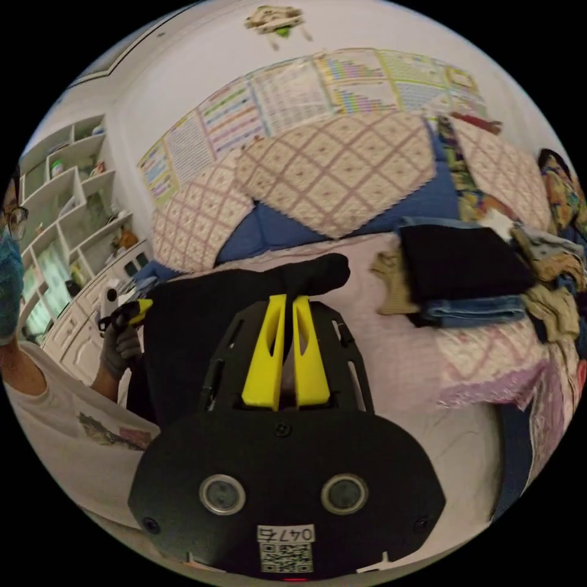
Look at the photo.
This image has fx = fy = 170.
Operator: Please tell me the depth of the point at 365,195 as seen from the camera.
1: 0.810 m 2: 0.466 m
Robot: 1
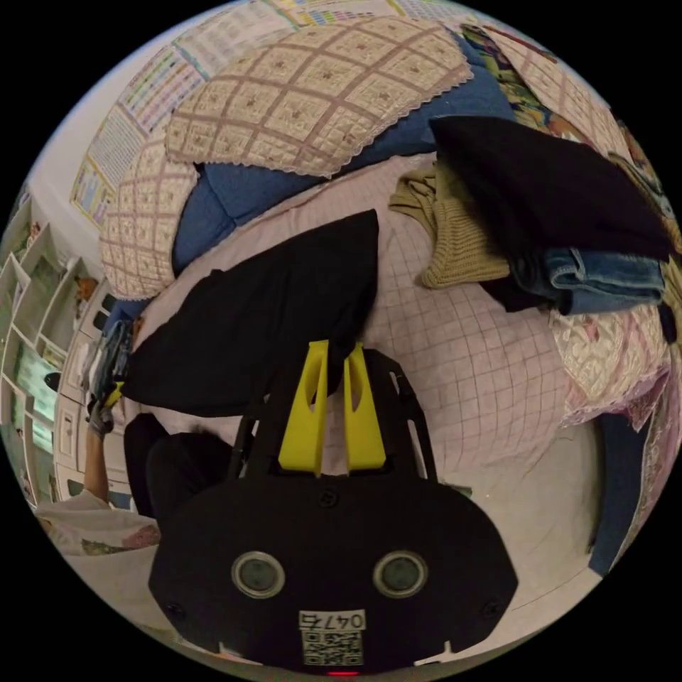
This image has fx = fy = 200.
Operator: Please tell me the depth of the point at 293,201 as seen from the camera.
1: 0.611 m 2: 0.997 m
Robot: 1
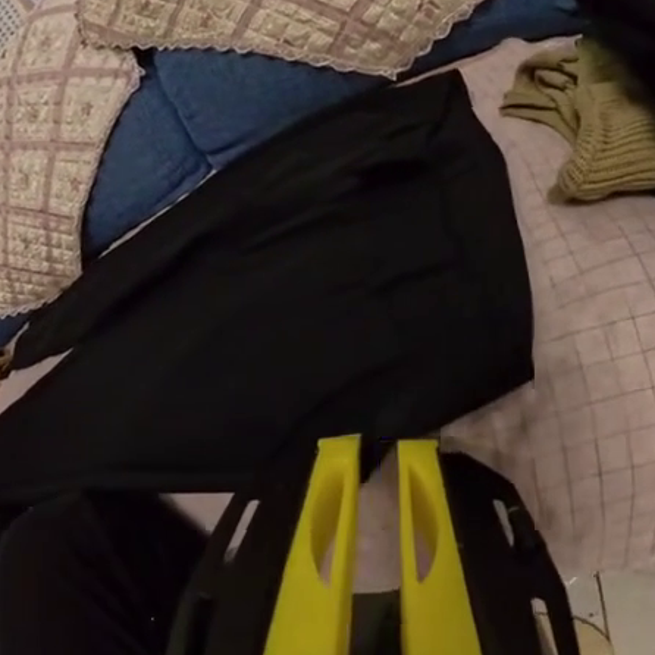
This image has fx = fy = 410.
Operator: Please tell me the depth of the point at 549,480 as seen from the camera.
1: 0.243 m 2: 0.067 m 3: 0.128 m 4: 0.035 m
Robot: 1
